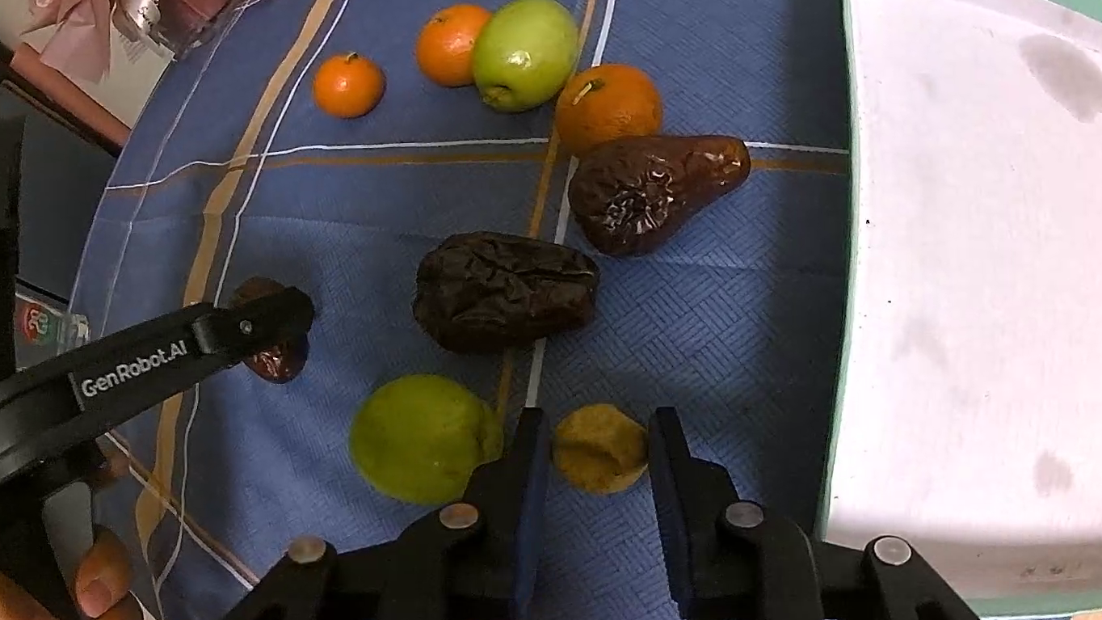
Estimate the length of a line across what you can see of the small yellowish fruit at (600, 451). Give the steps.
True size ≈ 2.5 cm
Edges: (600, 403), (600, 495)
Size in the image = 495 - 403 = 92 px
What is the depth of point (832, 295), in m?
0.13
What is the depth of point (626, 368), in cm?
14.2
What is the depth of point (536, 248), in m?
0.14
